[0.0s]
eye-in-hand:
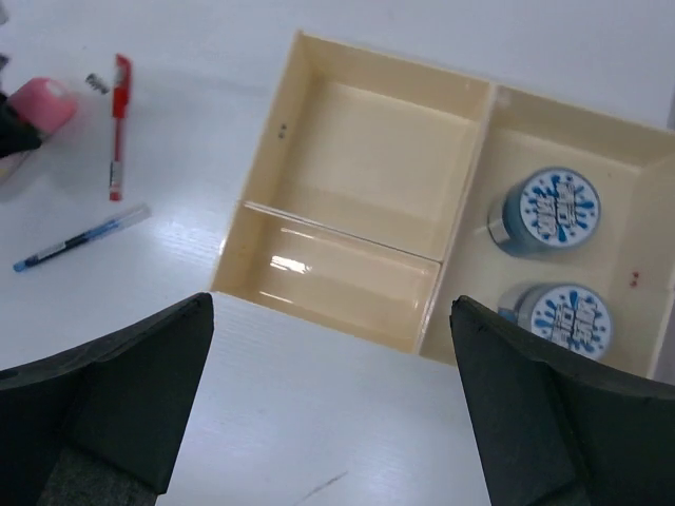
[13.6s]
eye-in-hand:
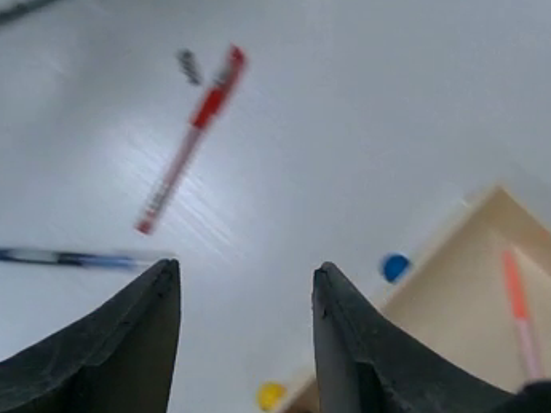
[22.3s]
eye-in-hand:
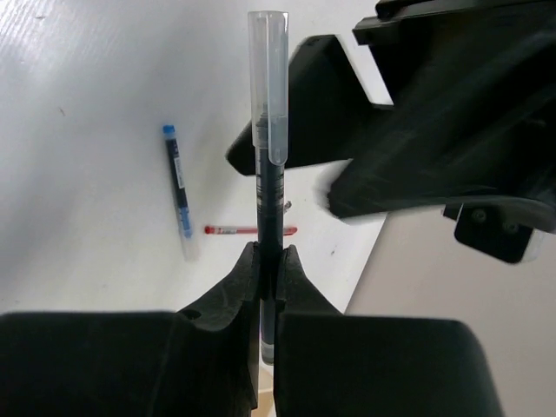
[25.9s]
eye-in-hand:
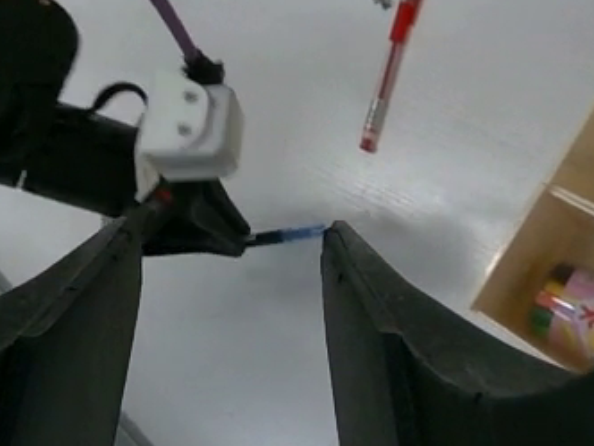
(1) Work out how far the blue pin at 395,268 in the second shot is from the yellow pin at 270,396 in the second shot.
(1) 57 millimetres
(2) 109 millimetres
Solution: (2)
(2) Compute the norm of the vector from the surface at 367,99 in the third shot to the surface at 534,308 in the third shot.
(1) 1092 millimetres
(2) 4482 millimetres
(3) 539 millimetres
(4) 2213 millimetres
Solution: (3)
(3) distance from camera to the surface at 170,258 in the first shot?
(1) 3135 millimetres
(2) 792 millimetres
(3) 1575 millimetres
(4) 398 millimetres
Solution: (4)
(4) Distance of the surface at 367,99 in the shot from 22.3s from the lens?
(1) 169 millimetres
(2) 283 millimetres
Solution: (1)
